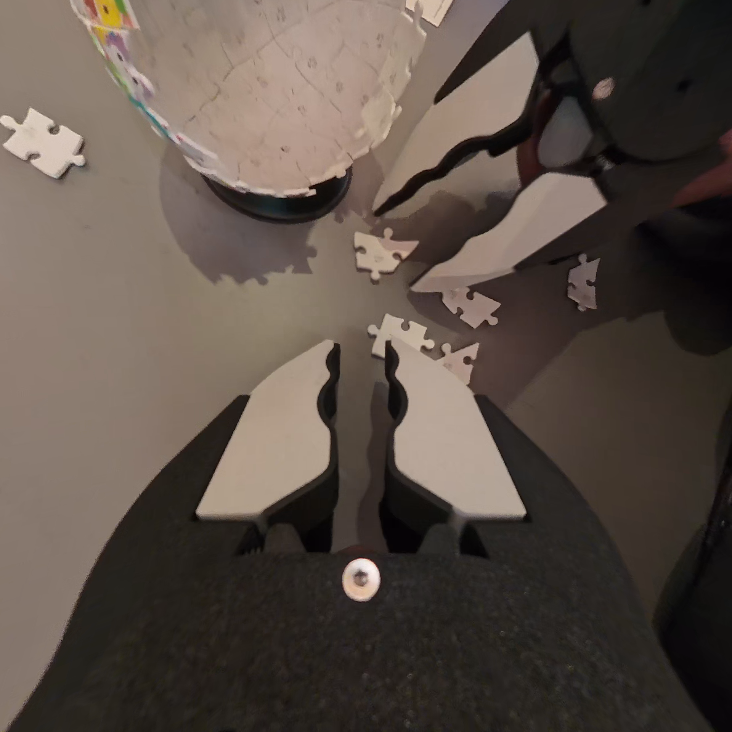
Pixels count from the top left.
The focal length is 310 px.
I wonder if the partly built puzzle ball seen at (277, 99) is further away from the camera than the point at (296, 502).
Yes
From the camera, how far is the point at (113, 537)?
Roughly 5.8 centimeters
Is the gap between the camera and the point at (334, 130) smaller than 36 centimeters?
Yes
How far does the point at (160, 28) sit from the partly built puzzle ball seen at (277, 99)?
Roughly 5.5 centimeters
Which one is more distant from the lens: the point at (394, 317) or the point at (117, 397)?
The point at (394, 317)
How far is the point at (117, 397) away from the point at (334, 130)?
Roughly 17.8 centimeters
